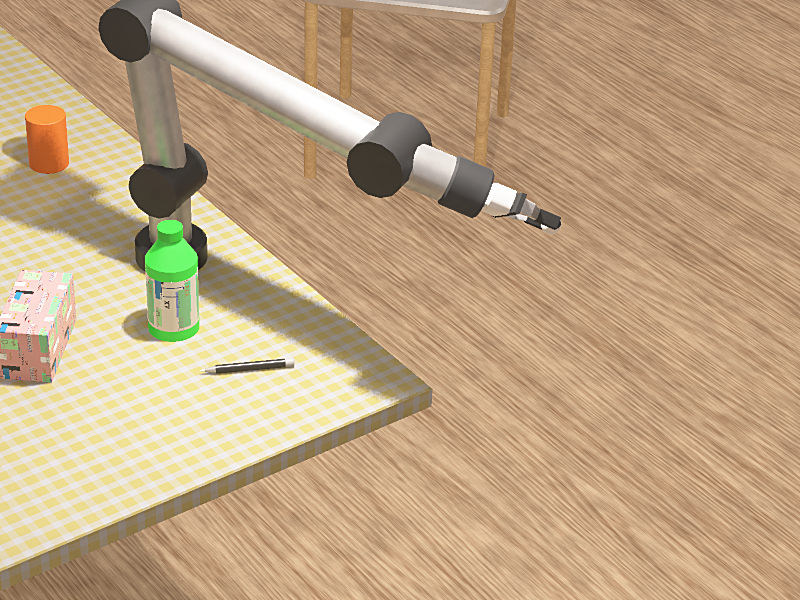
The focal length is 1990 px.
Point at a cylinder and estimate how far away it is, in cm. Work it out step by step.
Pixel: (47, 139)
Edge pixels: (44, 105), (50, 173)
Apparent span = √((50 - 44)² + (173 - 105)²) = 68 px
Real span ≈ 9.4 cm
Depth = focal length · real span / apparent span = 1990 · 9.4 / 68 = 275.1 cm
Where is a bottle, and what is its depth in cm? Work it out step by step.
Pixel: (172, 285)
Edge pixels: (169, 220), (173, 341)
Apparent span = √((173 - 169)² + (341 - 220)²) = 121 px
Real span ≈ 15.3 cm
Depth = focal length · real span / apparent span = 1990 · 15.3 / 121 = 251.6 cm
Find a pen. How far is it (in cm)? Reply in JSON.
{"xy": [251, 366], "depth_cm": 235.5}
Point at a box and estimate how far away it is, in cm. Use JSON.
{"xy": [36, 325], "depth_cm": 230.5}
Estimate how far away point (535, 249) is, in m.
4.226
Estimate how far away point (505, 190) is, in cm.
220.3
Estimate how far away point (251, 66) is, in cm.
228.1
